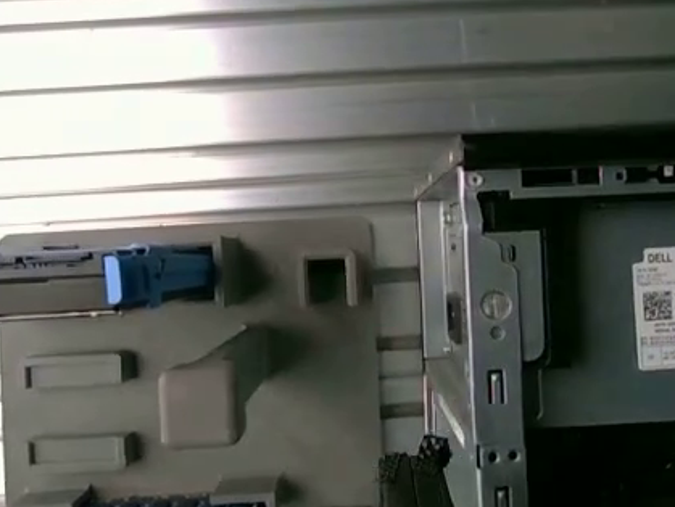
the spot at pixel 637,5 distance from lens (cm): 36.9
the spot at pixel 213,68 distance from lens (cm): 37.9
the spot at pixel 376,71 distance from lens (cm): 37.5
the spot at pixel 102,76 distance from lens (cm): 38.1
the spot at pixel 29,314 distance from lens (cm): 22.7
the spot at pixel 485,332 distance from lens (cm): 20.5
